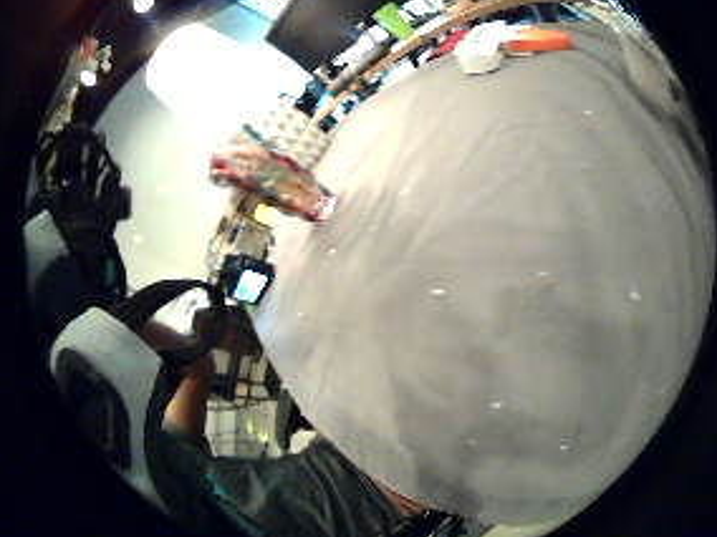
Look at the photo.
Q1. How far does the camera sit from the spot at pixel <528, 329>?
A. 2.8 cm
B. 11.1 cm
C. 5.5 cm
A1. B

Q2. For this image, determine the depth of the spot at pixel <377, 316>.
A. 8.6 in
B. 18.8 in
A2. A

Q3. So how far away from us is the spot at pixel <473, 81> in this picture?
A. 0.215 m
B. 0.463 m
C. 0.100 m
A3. A

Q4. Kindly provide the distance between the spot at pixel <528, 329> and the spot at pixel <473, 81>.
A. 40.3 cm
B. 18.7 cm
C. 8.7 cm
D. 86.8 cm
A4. A

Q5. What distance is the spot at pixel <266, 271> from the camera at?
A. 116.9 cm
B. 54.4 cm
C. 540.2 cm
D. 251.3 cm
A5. B

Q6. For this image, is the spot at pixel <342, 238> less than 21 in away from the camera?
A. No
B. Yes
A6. B

